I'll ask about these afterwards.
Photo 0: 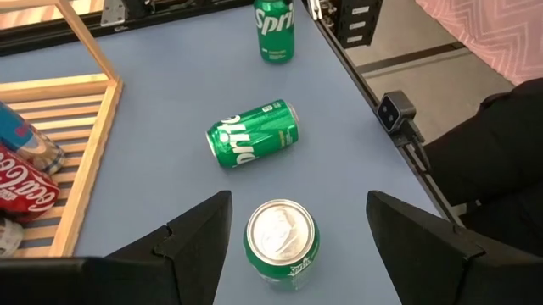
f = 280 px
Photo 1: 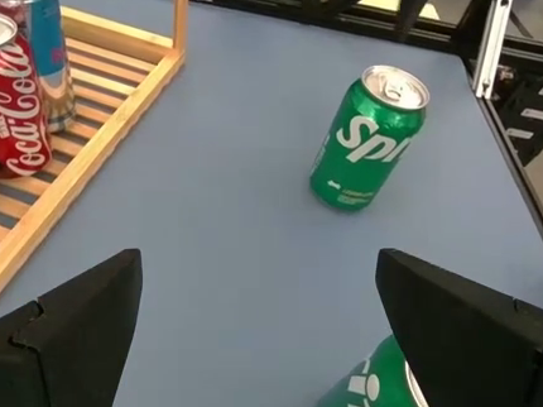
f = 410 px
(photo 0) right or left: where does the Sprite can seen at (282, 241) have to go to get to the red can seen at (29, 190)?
Left
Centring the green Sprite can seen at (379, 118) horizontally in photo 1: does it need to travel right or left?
Left
